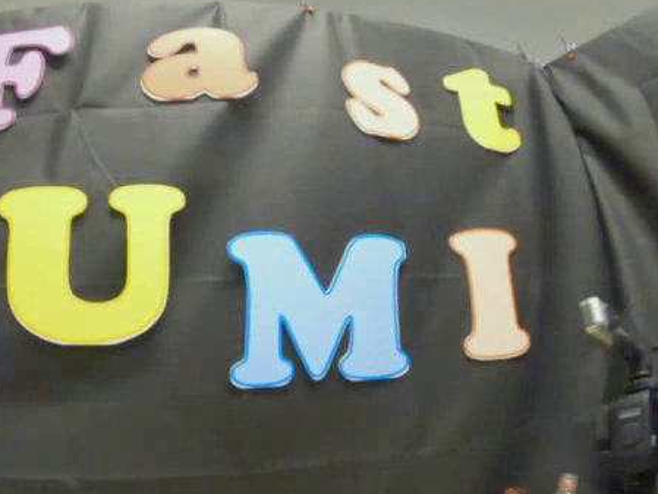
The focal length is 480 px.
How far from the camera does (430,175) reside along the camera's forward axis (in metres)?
1.049

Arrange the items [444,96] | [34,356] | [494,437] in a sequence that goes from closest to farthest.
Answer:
[34,356], [494,437], [444,96]

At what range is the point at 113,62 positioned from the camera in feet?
3.047

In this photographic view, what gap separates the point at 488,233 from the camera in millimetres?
1045

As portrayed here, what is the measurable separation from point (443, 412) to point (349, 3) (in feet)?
7.391

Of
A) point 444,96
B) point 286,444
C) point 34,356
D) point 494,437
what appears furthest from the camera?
point 444,96

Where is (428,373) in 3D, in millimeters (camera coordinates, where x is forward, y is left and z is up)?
(935, -218, -282)

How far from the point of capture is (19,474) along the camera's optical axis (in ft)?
2.036

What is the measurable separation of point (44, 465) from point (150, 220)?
574mm

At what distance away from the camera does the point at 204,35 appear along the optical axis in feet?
3.313

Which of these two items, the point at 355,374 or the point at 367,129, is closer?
the point at 355,374

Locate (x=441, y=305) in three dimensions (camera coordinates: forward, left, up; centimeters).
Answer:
(97.6, -24.4, -13.0)

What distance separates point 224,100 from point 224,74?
93 millimetres

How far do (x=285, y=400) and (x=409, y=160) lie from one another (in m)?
0.642

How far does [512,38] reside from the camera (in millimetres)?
2300

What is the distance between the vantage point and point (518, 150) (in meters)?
1.156

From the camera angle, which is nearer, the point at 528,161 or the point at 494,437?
the point at 494,437

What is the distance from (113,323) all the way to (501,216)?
0.906 m

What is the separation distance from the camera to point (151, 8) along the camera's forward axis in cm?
101.1

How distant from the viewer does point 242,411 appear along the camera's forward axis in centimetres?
80.8

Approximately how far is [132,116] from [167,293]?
17.40 inches

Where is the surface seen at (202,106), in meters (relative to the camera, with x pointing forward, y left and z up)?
(0.946, 0.247, 0.350)
